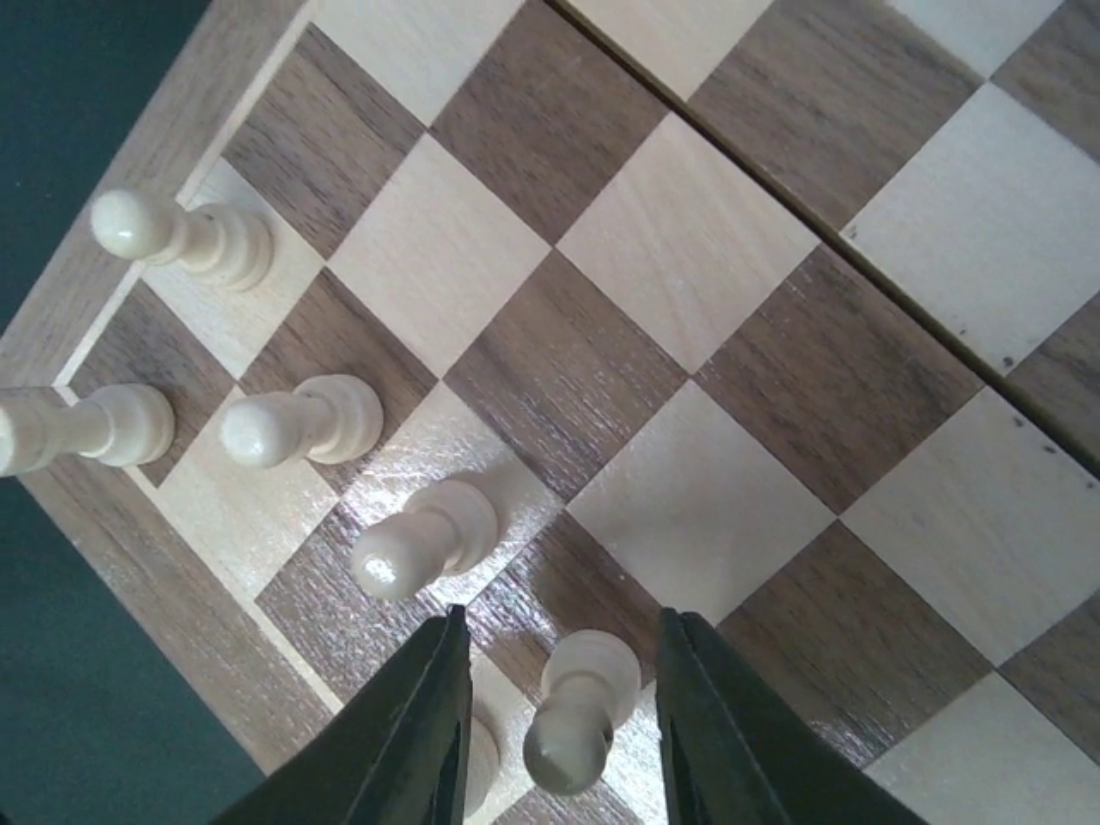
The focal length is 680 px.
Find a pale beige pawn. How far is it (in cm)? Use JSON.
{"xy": [219, 241], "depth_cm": 11.5}
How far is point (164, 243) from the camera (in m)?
0.105
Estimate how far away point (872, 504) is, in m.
0.099
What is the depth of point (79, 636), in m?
0.175
